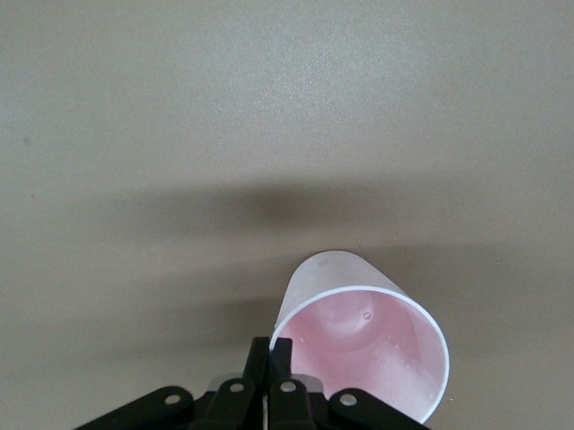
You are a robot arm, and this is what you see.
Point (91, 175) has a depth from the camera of 21.1 cm.
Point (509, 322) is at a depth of 22.5 cm.
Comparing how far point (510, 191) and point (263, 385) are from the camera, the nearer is point (263, 385).
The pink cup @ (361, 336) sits 21.5 cm from the camera.
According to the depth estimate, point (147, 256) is 22.0 cm from the camera.
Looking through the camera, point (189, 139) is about 20.6 cm away.
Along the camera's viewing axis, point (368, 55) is 19.6 cm out.
